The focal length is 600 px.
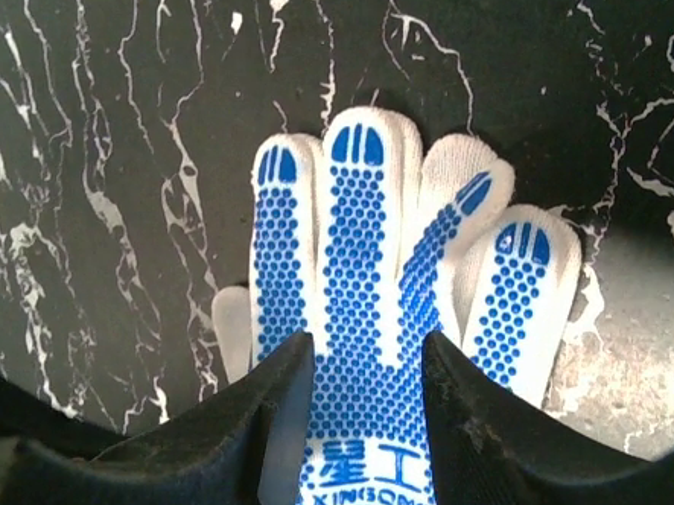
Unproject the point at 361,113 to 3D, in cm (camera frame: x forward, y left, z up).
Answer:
(19.6, -0.8, 4.5)

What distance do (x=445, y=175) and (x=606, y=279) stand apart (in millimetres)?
59

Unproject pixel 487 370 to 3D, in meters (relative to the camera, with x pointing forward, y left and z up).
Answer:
(0.188, -0.048, -0.038)

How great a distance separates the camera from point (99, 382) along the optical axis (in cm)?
34.1

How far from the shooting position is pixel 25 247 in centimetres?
34.7

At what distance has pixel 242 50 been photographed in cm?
22.9

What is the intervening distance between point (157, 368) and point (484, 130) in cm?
20.9

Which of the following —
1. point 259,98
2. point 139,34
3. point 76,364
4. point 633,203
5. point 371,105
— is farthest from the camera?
point 76,364

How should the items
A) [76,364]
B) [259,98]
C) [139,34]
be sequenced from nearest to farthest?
[259,98] < [139,34] < [76,364]

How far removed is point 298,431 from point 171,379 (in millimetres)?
212

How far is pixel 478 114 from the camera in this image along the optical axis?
184 mm

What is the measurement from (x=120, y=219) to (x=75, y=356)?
0.339 ft

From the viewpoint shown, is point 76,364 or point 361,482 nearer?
point 361,482

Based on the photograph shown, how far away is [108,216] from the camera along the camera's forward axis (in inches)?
11.74

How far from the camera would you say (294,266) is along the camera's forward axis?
0.712ft

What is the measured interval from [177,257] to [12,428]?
0.368 feet

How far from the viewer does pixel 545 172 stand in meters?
0.177

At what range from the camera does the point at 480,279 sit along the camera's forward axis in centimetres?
18.4

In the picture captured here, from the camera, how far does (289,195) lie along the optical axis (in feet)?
0.705

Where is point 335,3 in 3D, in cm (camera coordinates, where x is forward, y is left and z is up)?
(20.3, 0.0, 8.4)

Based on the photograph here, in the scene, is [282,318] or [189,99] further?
[189,99]

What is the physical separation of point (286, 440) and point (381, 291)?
11.3cm
